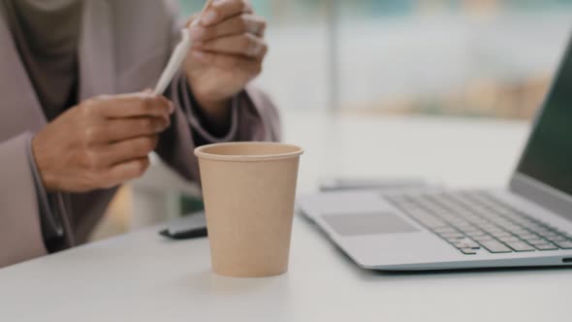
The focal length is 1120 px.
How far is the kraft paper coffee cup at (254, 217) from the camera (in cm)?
80.6
